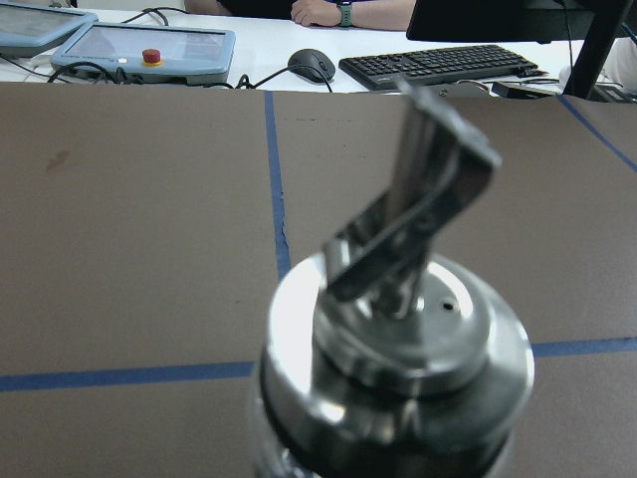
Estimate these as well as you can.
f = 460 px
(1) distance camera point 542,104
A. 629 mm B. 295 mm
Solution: A. 629 mm
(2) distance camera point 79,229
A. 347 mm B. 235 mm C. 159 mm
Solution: A. 347 mm
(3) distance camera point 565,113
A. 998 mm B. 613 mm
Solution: B. 613 mm
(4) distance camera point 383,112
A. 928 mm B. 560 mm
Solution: B. 560 mm
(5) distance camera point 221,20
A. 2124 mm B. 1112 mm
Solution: B. 1112 mm
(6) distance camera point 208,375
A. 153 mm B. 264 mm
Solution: B. 264 mm
